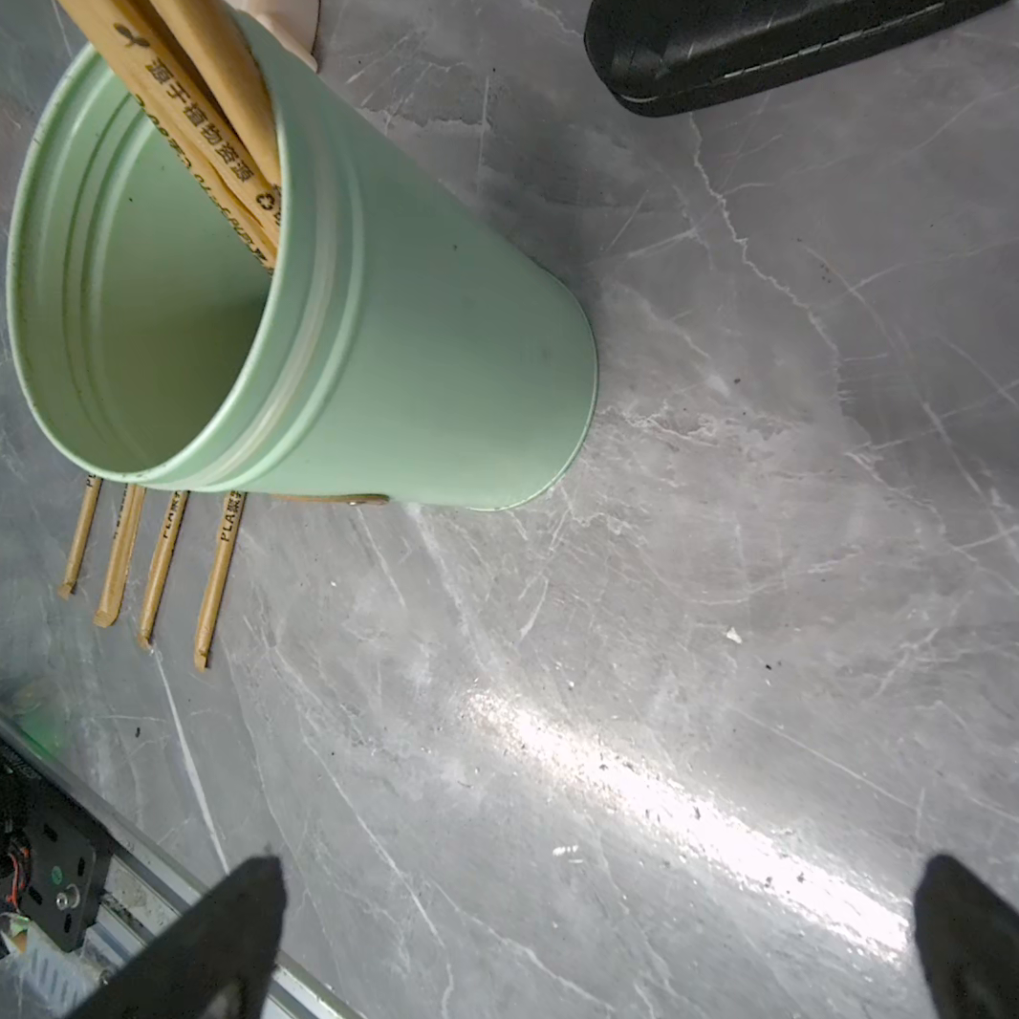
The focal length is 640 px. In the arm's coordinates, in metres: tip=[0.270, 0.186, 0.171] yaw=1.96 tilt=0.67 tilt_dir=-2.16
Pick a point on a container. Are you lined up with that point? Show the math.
Container: at (394, 368)
Where the gripper would land if lowered vertically: (753, 705)
Gap right in the image ≈ -0.066 m
Gap up in the image ≈ 0.092 m
Image right, in the arm's axes = (cos(yaw), sin(yaw)) = (cos(1.96), sin(1.96)) = (-0.379, 0.925)
Image up, in the arm's axes = (-sin(yaw), cos(yaw)) = (-0.925, -0.379)
Move = gap right × image right + gap up × image up = -0.066 × (-0.379, 0.925) + 0.092 × (-0.925, -0.379) = (-0.060, -0.096) m
Goal = tip + move = (0.270, 0.186) + (-0.060, -0.096) = (0.210, 0.090) m
Distance to move = √((-0.060)² + (-0.096)²) = 0.113 m
Lined up (within 0.02 m)? 0.113 ≥ 0.02, so no
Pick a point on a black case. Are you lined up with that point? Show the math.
Black case: at (694, 37)
Where the gripper would land if lowered vertically: (753, 705)
Gap right in the image ≈ -0.011 m
Gap up in the image ≈ 0.218 m
Image right, in the arm's axes = (cos(yaw), sin(yaw)) = (cos(1.96), sin(1.96)) = (-0.379, 0.925)
Image up, in the arm's axes = (-sin(yaw), cos(yaw)) = (-0.925, -0.379)
Move = gap right × image right + gap up × image up = -0.011 × (-0.379, 0.925) + 0.218 × (-0.925, -0.379) = (-0.197, -0.093) m
Goal = tip + move = (0.270, 0.186) + (-0.197, -0.093) = (0.073, 0.093) m
Distance to move = √((-0.197)² + (-0.093)²) = 0.218 m
Lined up (within 0.02 m)? 0.218 ≥ 0.02, so no
